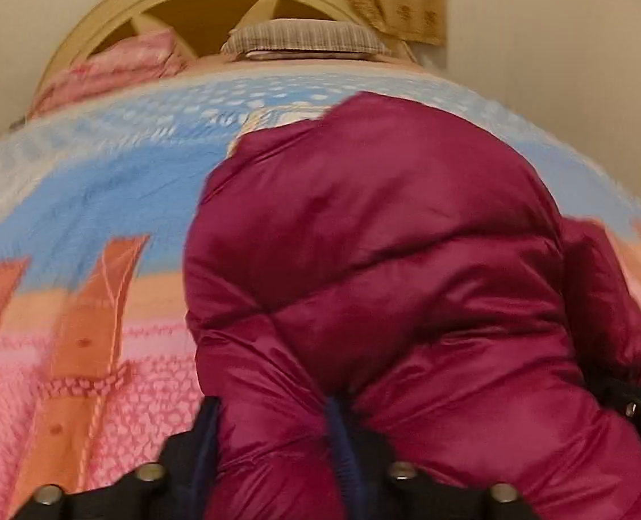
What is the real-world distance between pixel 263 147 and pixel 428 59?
6.147 ft

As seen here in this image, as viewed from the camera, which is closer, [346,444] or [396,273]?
[346,444]

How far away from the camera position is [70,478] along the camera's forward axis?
0.097 meters

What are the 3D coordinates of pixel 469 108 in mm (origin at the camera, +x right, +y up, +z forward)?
(318, 326, 640)

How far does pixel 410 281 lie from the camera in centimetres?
10.5

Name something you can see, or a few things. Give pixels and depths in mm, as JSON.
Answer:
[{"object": "magenta puffer jacket", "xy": [394, 276], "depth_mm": 107}, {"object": "folded pink cloth", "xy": [121, 66], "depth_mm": 954}, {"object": "striped pillow", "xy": [303, 40], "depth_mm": 1146}]

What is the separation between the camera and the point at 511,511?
0.170ft

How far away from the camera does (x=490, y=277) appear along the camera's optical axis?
10.4 centimetres

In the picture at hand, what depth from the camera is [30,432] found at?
0.357 ft

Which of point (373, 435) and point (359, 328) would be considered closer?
point (373, 435)

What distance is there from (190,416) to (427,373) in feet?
0.322

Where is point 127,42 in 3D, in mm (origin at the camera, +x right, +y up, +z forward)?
(-774, 994, 1136)

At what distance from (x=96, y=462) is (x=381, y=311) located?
13.1cm

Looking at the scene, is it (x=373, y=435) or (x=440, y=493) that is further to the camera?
(x=373, y=435)

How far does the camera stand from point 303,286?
0.380 feet

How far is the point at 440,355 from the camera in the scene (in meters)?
0.104

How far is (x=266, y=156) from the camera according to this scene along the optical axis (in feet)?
0.431
